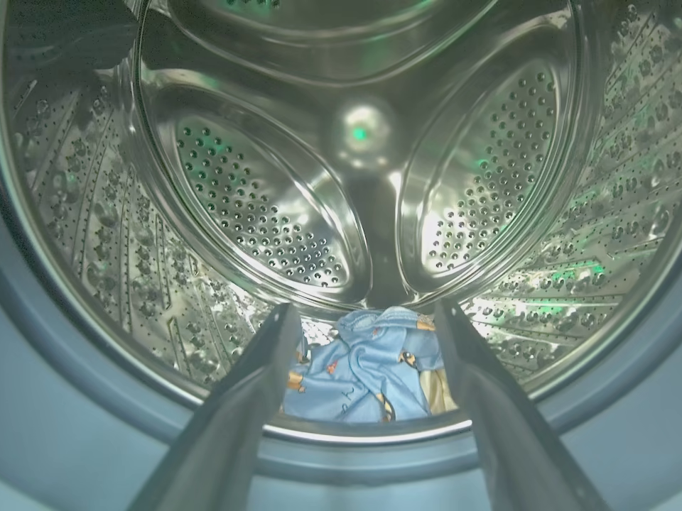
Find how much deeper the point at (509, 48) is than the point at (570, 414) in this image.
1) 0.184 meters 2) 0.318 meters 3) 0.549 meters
1
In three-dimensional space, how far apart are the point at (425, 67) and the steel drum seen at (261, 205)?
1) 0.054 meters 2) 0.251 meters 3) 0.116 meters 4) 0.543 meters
2
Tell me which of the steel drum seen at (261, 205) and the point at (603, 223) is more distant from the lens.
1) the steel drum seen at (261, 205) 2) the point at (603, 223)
1
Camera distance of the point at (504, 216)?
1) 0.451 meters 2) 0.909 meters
1
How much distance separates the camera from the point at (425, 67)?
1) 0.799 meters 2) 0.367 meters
2
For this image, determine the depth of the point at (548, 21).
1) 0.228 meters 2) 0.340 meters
2
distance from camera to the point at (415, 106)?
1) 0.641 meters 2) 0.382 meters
2
